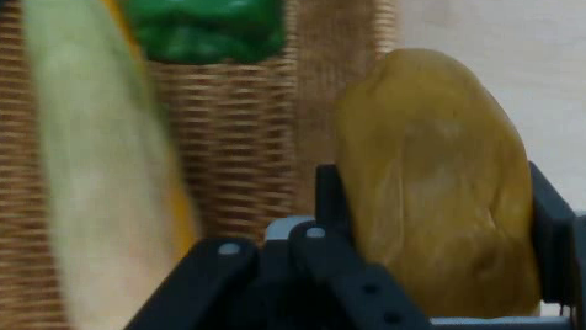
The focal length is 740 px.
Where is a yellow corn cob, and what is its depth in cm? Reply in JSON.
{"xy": [122, 211], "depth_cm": 26.7}
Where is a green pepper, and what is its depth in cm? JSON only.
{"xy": [203, 5], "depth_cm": 27.8}
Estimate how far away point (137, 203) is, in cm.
26.9
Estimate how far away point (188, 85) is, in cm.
33.5
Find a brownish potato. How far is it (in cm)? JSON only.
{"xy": [433, 165], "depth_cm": 15.9}
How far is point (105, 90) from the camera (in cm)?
28.5
